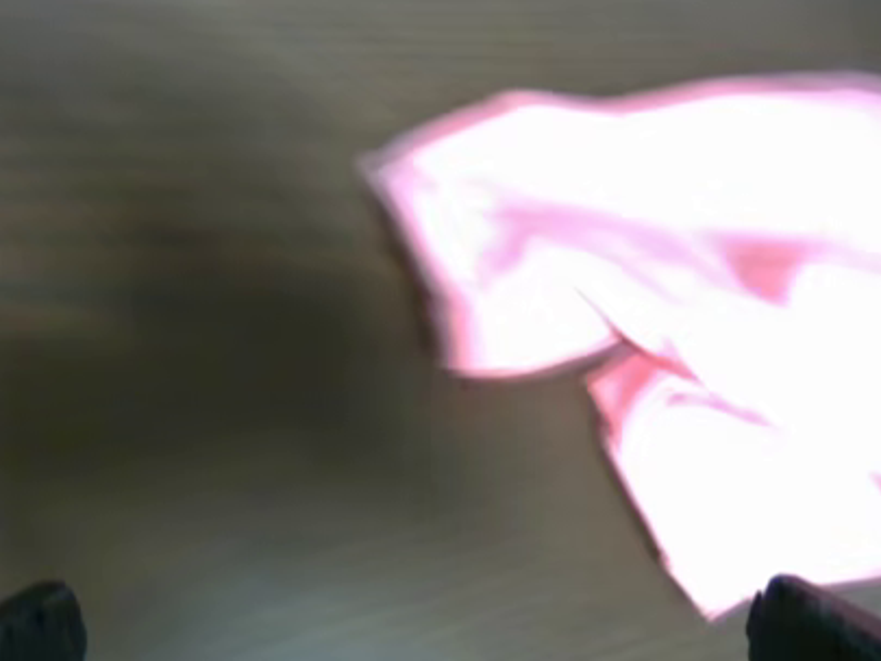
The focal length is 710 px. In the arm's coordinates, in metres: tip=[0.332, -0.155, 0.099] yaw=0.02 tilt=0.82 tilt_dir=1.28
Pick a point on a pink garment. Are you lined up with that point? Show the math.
Pink garment: at (812, 242)
Spot straight below the gripper: (291, 604)
Offset right in the image: about 0.198 m
Offset up in the image: about 0.137 m
Image right, in the arm's axes = (cos(yaw), sin(yaw)) = (cos(0.02), sin(0.02)) = (1.000, 0.020)
Image up, in the arm's axes = (-sin(yaw), cos(yaw)) = (-0.020, 1.000)
Move = offset right * image right + offset up * image up = 0.198 * (1.000, 0.020) + 0.137 * (-0.020, 1.000) = (0.195, 0.141) m
Goal = tip + move = (0.332, -0.155) + (0.195, 0.141) = (0.527, -0.014) m
Length of the move = sqrt(0.195^2 + 0.141^2) = 0.241 m
Lined up (within 0.02 m)? 0.241 >= 0.02, so no
